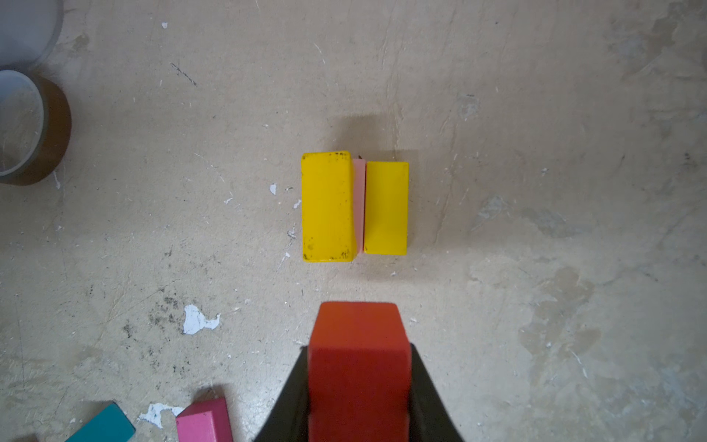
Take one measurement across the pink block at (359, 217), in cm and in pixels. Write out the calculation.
Physical size: about 6.0 cm
Opposite edges: (359, 158), (359, 253)
Size in pixels = 253 - 158 = 95 px
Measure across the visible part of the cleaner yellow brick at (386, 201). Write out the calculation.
Physical size: about 5.8 cm
Opposite edges: (385, 254), (388, 162)
Size in pixels = sqrt((388 - 385)^2 + (254 - 162)^2) = 92 px
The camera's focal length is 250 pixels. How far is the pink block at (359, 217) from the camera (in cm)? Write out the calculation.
Distance from the camera = focal length * physical size / size in pixels = 250 * 6.0 / 95 = 15.8 cm
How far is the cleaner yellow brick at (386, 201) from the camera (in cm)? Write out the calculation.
Distance from the camera = focal length * physical size / size in pixels = 250 * 5.8 / 92 = 15.8 cm
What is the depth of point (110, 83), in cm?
21.2
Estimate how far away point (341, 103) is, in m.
0.188
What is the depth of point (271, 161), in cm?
19.1
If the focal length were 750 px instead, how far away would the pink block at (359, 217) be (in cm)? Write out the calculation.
Distance from the camera = focal length * physical size / size in pixels = 750 * 6.0 / 95 = 47.4 cm
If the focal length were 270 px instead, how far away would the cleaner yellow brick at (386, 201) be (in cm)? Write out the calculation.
Distance from the camera = focal length * physical size / size in pixels = 270 * 5.8 / 92 = 17.0 cm
